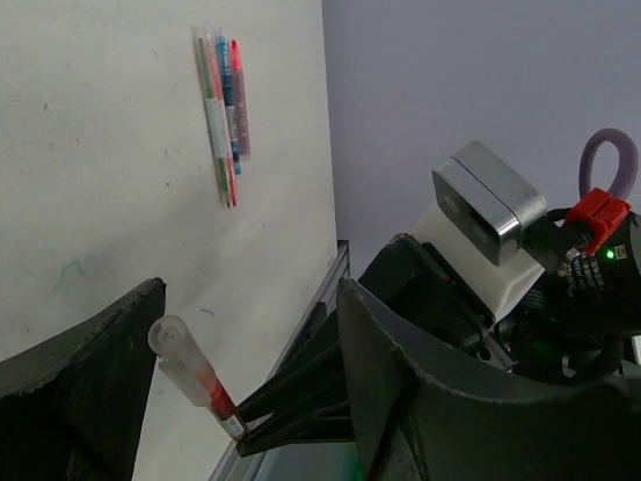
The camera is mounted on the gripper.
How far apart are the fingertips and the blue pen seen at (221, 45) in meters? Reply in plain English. Right now, the blue pen seen at (221, 45) is 0.276 m from the gripper tips.
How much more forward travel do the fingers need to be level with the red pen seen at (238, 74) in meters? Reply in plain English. The gripper's remaining advance to be level with the red pen seen at (238, 74) is 0.269 m.
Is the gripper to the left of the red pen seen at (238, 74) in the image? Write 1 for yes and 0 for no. 0
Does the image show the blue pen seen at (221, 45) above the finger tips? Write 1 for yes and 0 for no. 1.
